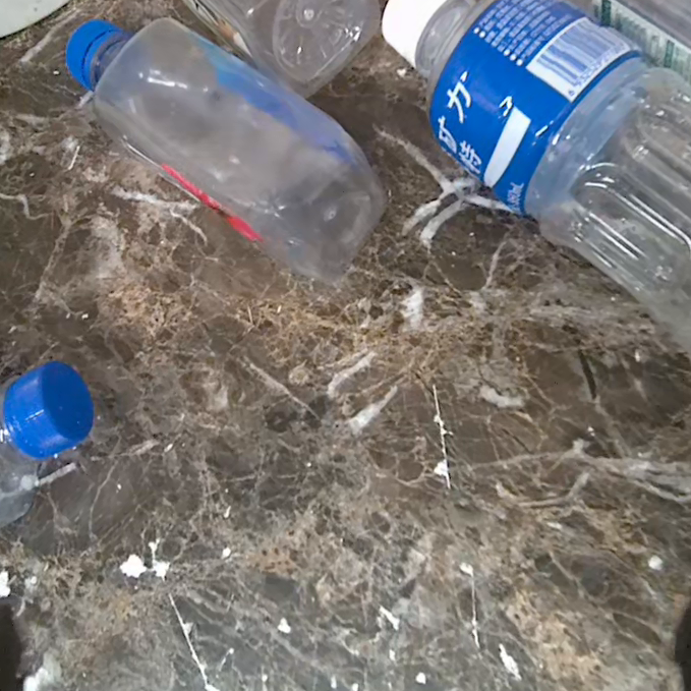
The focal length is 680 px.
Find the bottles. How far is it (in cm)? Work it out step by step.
Pixel: (228, 139)
Edges: (183, 190), (263, 75)
Size in pixels = sqrt((263 - 183)^2 + (190 - 75)^2) = 140 px
Real size: about 5.1 cm
Distance = focal length * real size / size in pixels = 680 * 5.1 / 140 = 24.8 cm
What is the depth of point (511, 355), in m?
0.253
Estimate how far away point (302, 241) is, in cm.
26.0
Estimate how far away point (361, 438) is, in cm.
26.0
